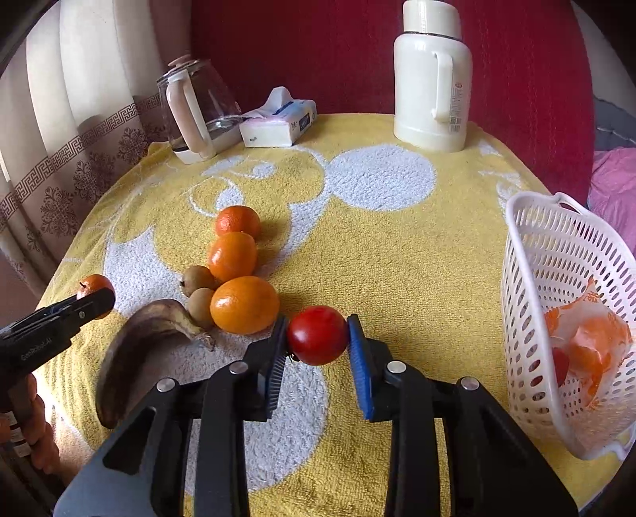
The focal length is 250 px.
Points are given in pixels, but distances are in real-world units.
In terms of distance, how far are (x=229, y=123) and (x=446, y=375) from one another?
1.587ft

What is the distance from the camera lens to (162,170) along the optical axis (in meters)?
0.39

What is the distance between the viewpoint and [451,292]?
0.16 m

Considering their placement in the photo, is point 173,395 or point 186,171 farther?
point 186,171

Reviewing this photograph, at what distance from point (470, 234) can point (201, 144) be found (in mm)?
383

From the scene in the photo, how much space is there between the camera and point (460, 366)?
121 mm

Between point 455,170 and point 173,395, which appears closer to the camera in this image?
point 173,395

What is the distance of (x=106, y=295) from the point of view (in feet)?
0.46

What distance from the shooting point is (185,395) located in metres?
0.07

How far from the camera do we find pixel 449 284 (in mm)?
161

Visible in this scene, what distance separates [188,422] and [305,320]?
0.07m

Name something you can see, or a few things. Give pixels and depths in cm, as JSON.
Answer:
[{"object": "red tomato", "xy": [317, 335], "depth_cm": 10.6}]

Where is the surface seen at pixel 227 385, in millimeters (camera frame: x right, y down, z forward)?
(-28, 40, 67)

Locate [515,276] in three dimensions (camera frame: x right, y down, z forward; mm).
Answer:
(100, 8, 91)

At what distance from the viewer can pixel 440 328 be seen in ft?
0.46

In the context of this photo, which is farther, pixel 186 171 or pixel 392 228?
pixel 186 171

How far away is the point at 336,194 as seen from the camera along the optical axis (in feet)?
0.82

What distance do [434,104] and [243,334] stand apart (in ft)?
1.15
